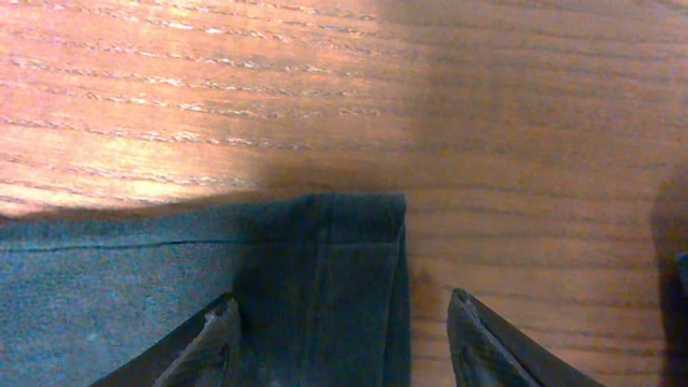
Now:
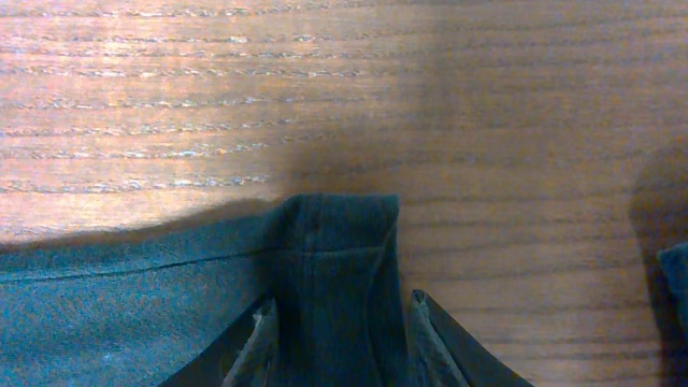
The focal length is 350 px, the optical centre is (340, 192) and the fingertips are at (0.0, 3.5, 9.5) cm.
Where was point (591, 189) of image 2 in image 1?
[617, 193]
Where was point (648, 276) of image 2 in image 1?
[661, 279]
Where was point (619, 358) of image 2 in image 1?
[627, 354]
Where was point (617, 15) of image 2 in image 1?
[656, 36]
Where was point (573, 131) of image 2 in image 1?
[607, 138]
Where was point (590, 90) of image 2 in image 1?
[624, 102]
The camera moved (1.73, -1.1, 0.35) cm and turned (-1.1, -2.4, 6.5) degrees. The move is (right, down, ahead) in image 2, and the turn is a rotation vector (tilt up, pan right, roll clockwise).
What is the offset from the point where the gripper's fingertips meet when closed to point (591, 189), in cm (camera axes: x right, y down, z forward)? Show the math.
Match in image 1: (617, 193)
Lens distortion: small
With the camera's turn undone = (617, 193) rotated by (1.1, 2.4, -6.5) degrees = (640, 153)
Disparity in x = 640 - 591 = 49 px
Pixels from centre = 640 - 340 = 300 px
Depth = (focal length · move right - pixels from centre · move ahead) / disparity = (350 · 1.73 - 300 · 0.35) / 49 = (605.5 - 105) / 49 = 500.5 / 49 = 10.2 cm
Right of the camera = (x - centre x) · depth / focal length = (591 - 340) · 10.2 / 350 = 7.3 cm
Down from the camera = (y - centre y) · depth / focal length = (189 - 192) · 10.2 / 350 = -0.1 cm
Offset = (right, down, depth) - fingertips = (7.3, -0.1, 10.2) - (0.0, 3.5, 9.5) = (7.3, -3.6, 0.7) cm
Is that point where the fingertips would close? no
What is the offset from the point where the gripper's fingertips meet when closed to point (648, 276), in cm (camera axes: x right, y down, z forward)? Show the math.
Match in image 1: (661, 279)
Lens distortion: small
With the camera's turn undone = (661, 279) rotated by (1.1, 2.4, -6.5) degrees = (696, 236)
Disparity in x = 696 - 648 = 48 px
Pixels from centre = 696 - 340 = 356 px
Depth = (focal length · move right - pixels from centre · move ahead) / disparity = (350 · 1.73 - 356 · 0.35) / 48 = (605.5 - 124.6) / 48 = 480.9 / 48 = 10.0 cm
Right of the camera = (x - centre x) · depth / focal length = (648 - 340) · 10.0 / 350 = 8.8 cm
Down from the camera = (y - centre y) · depth / focal length = (276 - 192) · 10.0 / 350 = 2.4 cm
Offset = (right, down, depth) - fingertips = (8.8, 2.4, 10.0) - (0.0, 3.5, 9.5) = (8.8, -1.1, 0.5) cm
Is that point where the fingertips would close? no
